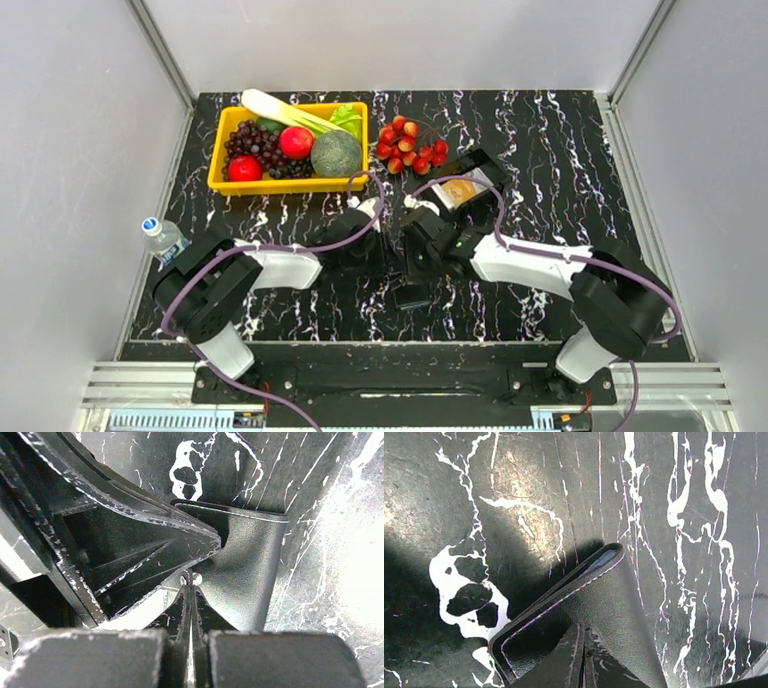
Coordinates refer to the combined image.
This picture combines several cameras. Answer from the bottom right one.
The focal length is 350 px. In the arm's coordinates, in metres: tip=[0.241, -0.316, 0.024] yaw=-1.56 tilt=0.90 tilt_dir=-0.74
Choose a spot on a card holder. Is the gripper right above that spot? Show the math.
Card holder: at (599, 599)
Going straight down, the gripper lands at: (582, 633)
Error right in the picture ~ 0.014 m
Error up in the picture ~ 0.011 m
Picture right, in the arm's axes = (cos(yaw), sin(yaw)) = (cos(-1.56), sin(-1.56)) = (0.011, -1.000)
Picture up, in the arm's axes = (-sin(yaw), cos(yaw)) = (1.000, 0.011)
Move = error right * picture right + error up * picture up = 0.014 * (0.011, -1.000) + 0.011 * (1.000, 0.011) = (0.011, -0.014) m
Target = tip + move = (0.241, -0.316) + (0.011, -0.014) = (0.252, -0.330) m
Distance to move = sqrt(0.011**2 + (-0.014)**2) = 0.018 m
Lined up (within 0.02 m)? 0.018 < 0.02, so yes
